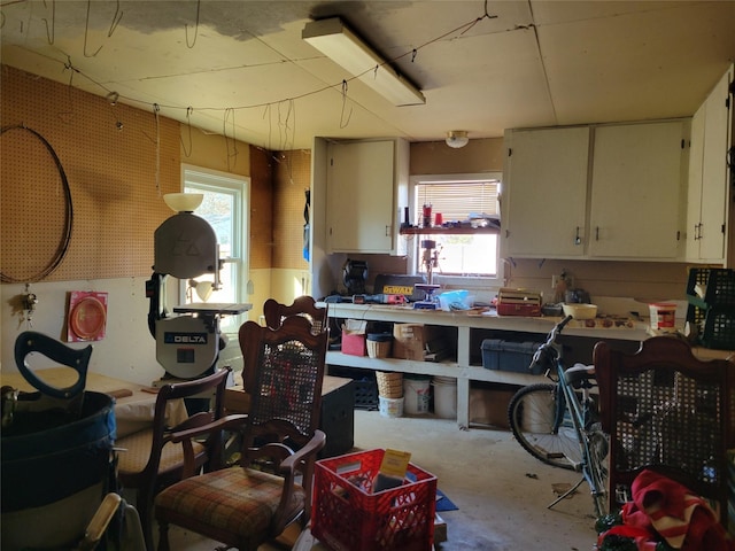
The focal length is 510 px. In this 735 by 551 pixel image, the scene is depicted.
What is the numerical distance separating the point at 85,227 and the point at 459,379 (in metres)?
2.85

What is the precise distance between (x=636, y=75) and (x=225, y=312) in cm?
258

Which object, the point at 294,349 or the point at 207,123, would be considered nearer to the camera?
the point at 294,349

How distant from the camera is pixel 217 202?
4.66 metres

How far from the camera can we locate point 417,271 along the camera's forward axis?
4.83m

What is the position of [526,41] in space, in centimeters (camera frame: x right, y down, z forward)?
(74, -108, 238)

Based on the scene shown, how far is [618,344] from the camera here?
403cm

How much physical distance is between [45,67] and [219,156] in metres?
1.74

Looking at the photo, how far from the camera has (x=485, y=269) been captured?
4594 mm

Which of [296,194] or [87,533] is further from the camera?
[296,194]

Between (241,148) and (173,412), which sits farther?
(241,148)

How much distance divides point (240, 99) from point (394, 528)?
2793 mm

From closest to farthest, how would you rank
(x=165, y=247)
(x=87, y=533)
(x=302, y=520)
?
(x=87, y=533), (x=302, y=520), (x=165, y=247)

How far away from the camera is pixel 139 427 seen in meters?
2.41

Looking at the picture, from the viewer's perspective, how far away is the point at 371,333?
14.1ft

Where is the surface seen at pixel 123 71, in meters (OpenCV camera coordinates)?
(-1.38, -1.15, 2.90)

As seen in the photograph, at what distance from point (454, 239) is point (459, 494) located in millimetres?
2393

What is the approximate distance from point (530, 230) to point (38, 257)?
3.39m

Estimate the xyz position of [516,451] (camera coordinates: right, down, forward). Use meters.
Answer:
(1.01, 1.20, 3.49)

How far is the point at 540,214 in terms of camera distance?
4.00 meters

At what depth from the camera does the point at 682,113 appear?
3527mm

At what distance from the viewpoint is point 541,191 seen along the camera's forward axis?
3.98 meters

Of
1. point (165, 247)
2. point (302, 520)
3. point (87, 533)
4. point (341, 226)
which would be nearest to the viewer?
point (87, 533)
